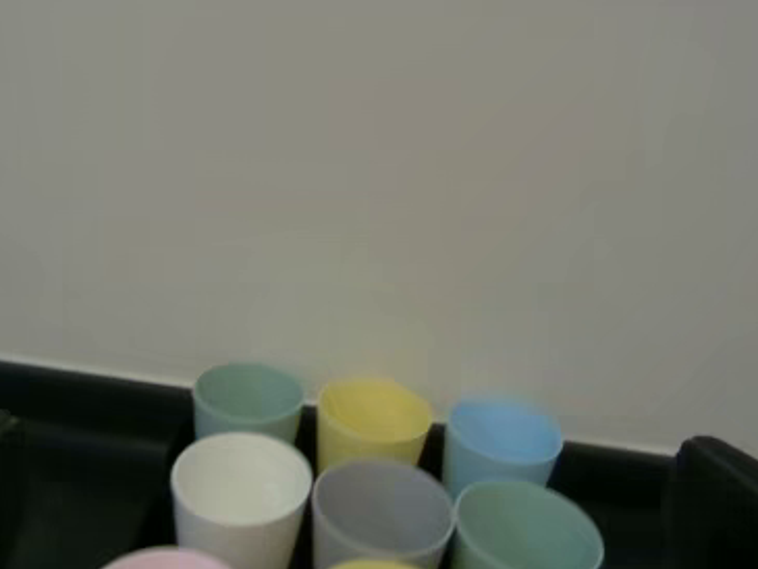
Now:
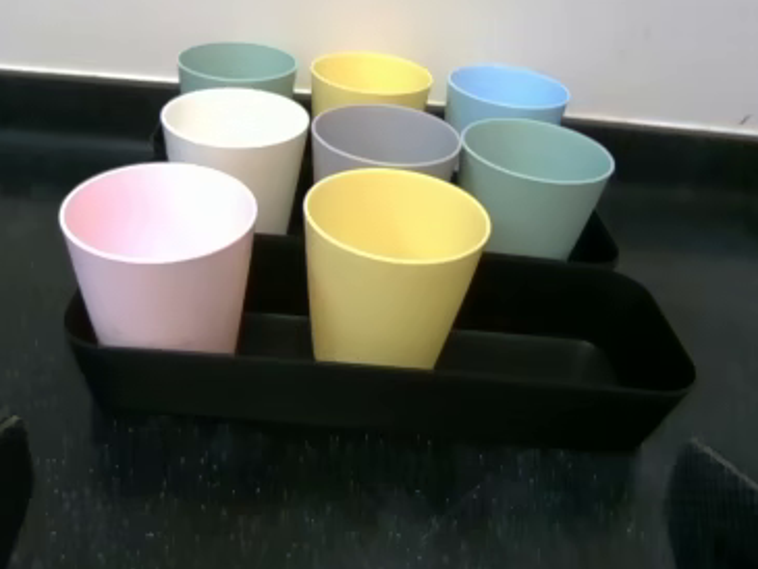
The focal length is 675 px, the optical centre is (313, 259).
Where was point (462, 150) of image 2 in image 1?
[454, 531]
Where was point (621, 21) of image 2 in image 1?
[609, 363]
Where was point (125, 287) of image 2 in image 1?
out of view
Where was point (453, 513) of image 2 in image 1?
out of view
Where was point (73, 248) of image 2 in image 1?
out of view
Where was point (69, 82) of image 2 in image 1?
[90, 382]
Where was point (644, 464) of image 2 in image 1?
out of view
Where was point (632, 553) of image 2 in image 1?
out of view
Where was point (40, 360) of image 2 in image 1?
out of view
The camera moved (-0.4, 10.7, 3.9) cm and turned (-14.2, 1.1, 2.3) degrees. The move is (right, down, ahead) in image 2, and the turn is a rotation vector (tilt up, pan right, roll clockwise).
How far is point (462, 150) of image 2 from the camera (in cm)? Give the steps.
In image 1: (454, 531)
Lens distortion: small
Corrected for the turn = (454, 531) rotated by (14.2, -1.1, -2.3) degrees = (439, 345)
Shift in y = 345 - 150 = 195 px
Pixels from centre = 345 - 259 = 86 px
Depth = (focal length * move down - pixels from centre * move ahead) / shift = (675 * 10.7 - 86 * 3.9) / 195 = (7222.5 - 335.4) / 195 = 6887.1 / 195 = 35.3 cm
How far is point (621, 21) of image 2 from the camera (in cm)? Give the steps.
In image 1: (609, 363)
Lens distortion: small
Corrected for the turn = (609, 363) rotated by (14.2, -1.1, -2.3) degrees = (593, 183)
Shift in y = 183 - 21 = 162 px
Pixels from centre = 183 - 259 = -76 px
Depth = (focal length * move down - pixels from centre * move ahead) / shift = (675 * 10.7 - (-76) * 3.9) / 162 = (7222.5 - (-296.4)) / 162 = 7518.9 / 162 = 46.4 cm
